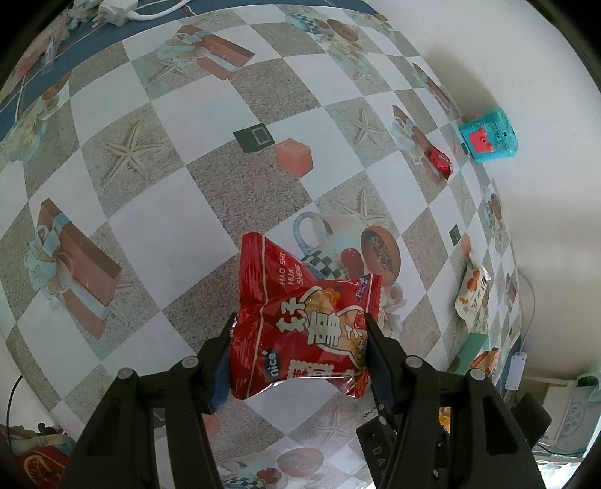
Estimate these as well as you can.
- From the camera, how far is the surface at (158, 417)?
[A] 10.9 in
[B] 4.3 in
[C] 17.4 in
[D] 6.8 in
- [B]
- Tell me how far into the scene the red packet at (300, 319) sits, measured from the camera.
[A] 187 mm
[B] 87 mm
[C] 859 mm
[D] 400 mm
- [B]
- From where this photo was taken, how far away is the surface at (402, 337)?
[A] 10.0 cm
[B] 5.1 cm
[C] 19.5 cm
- [C]
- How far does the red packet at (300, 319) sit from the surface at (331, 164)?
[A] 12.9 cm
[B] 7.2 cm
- [A]
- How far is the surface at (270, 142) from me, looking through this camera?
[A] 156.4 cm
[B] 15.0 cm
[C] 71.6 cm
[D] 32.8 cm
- [B]
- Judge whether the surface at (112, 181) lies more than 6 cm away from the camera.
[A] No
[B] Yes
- [B]
